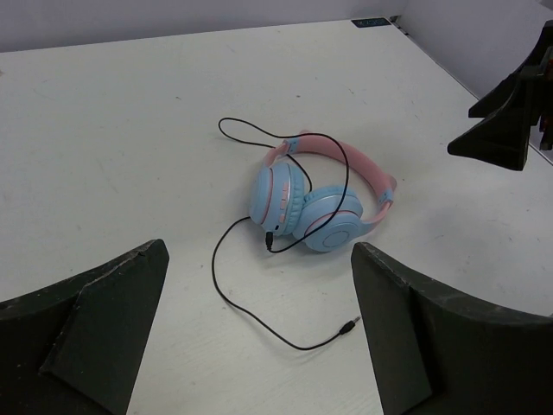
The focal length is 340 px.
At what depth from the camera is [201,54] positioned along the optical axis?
0.609m

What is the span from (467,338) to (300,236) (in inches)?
13.18

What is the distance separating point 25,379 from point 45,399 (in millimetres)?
11

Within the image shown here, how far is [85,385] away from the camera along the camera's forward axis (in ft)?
0.285

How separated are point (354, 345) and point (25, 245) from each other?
37.8 cm

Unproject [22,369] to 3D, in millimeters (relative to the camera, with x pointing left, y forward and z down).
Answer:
(48, 65, 31)

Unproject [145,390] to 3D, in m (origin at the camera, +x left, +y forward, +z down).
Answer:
(0.117, 0.315, 0.168)

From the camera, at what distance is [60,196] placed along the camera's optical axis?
40.7 centimetres

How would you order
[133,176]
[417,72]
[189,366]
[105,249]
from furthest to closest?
[417,72], [133,176], [105,249], [189,366]

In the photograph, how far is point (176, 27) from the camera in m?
0.630

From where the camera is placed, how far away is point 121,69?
550 millimetres

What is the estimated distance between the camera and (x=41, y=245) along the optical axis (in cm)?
37.1

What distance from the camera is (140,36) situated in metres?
0.613

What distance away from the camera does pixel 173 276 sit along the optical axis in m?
0.380

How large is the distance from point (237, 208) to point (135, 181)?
0.449 feet

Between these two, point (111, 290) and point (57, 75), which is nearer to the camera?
point (111, 290)

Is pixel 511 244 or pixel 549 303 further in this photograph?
pixel 511 244

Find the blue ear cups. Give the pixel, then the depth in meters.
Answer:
(333, 225), 0.377 meters
